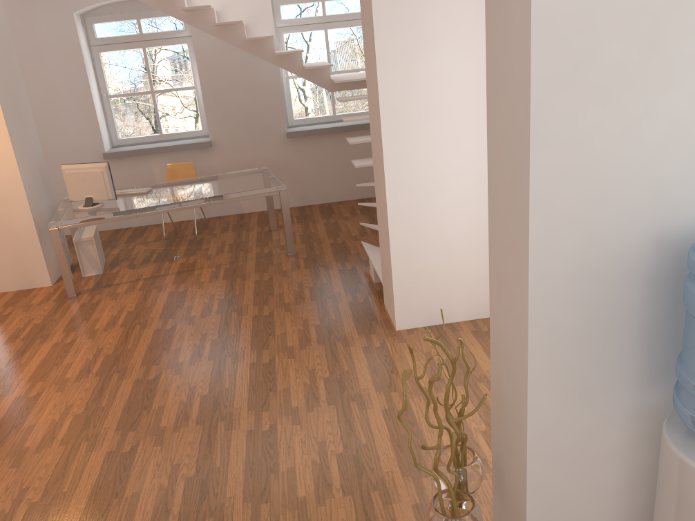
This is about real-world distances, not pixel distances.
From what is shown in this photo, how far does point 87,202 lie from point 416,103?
3.64 m

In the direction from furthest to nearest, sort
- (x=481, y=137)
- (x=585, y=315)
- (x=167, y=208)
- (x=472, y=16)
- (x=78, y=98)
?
(x=78, y=98) > (x=167, y=208) > (x=481, y=137) > (x=472, y=16) > (x=585, y=315)

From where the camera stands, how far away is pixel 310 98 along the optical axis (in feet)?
32.2

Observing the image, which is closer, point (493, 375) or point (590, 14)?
point (590, 14)

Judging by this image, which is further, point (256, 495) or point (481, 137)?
point (481, 137)

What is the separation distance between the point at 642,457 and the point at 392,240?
8.14 feet

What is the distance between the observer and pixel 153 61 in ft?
30.7

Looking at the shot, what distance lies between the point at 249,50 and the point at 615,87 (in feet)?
19.2

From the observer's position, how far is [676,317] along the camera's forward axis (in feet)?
6.29

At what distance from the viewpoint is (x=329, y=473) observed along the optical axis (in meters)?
3.15

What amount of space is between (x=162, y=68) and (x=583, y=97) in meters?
8.85

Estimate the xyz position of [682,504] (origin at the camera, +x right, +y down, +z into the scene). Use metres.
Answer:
(0.97, 0.71, 1.77)

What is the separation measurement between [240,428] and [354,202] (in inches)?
193

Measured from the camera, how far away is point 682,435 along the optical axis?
181 centimetres

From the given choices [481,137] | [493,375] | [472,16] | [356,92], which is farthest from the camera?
[356,92]

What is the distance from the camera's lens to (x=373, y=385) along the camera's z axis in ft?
12.8

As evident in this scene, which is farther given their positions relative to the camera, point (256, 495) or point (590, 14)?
point (256, 495)

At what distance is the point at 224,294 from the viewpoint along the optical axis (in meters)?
5.57

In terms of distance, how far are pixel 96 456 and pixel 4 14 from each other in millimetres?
4674

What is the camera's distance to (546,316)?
186 cm

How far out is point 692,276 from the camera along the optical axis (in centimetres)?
165

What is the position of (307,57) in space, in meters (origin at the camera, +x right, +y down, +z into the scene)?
(-0.63, -3.18, 9.59)

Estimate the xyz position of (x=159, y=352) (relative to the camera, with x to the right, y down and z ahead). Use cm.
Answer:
(-141, 69, 460)
